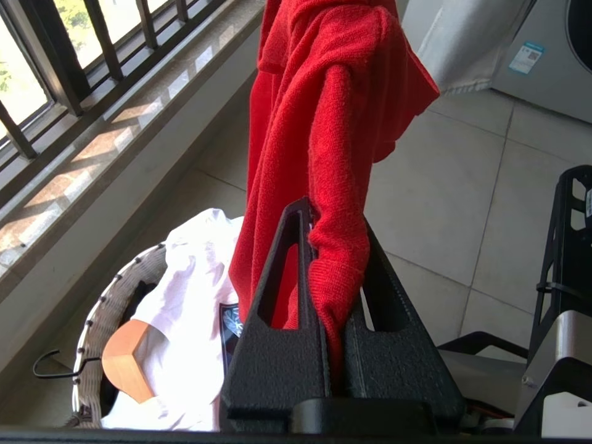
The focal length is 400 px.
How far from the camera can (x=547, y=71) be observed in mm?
1302

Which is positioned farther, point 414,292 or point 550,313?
point 414,292

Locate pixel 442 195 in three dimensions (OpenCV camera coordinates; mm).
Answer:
(427, -79, 1184)

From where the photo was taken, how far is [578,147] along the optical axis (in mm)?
1271

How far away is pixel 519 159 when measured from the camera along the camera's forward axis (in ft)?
4.10

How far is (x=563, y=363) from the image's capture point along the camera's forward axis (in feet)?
1.24

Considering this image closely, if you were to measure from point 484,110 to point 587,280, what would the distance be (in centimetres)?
105.9

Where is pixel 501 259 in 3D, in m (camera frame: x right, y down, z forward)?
(0.550, 0.100, 1.086)

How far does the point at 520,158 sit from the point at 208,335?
1.12 meters

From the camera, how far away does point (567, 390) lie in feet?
1.25

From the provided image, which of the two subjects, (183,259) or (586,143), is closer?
(183,259)

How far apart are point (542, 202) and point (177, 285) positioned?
42.11 inches

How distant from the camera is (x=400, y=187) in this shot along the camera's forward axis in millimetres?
1199

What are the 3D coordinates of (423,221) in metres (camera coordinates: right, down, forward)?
(0.361, -0.001, 1.143)

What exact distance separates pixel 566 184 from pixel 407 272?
58.5cm

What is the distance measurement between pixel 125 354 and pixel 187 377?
0.09 metres

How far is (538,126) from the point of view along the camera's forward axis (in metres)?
1.31

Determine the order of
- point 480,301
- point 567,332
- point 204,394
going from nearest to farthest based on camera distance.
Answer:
point 567,332, point 204,394, point 480,301

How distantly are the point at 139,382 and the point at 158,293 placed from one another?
0.415 feet

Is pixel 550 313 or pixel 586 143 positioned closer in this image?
pixel 550 313

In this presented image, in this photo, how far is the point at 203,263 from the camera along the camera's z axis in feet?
2.02

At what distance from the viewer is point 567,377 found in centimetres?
37.9

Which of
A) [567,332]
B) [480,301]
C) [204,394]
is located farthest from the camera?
[480,301]
